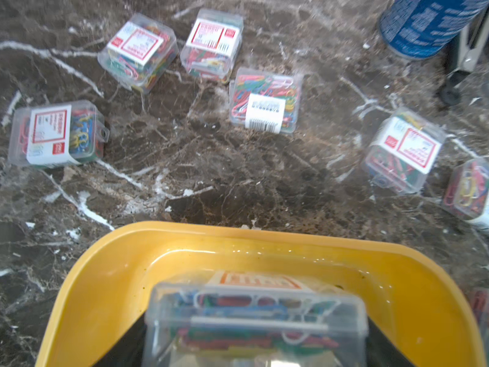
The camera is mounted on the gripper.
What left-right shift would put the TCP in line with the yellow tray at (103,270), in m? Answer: Best guess: 0.102 metres left.
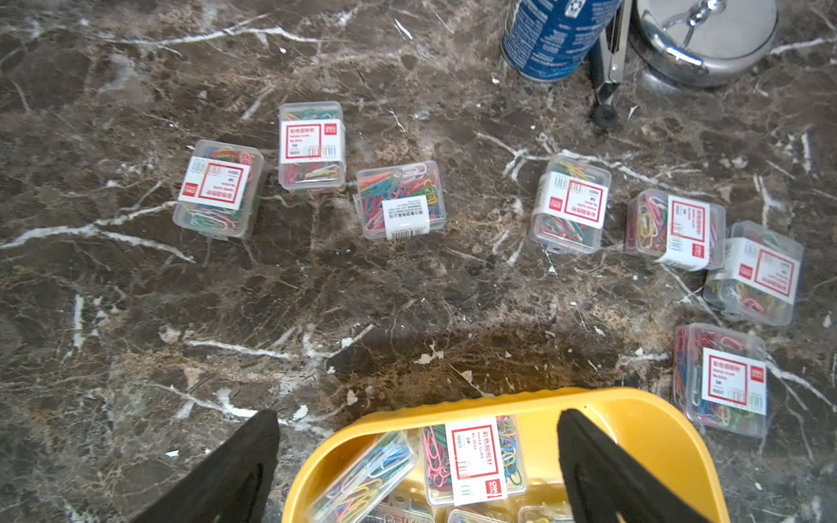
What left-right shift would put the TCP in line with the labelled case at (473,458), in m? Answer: Best guess: 0.039 metres right.
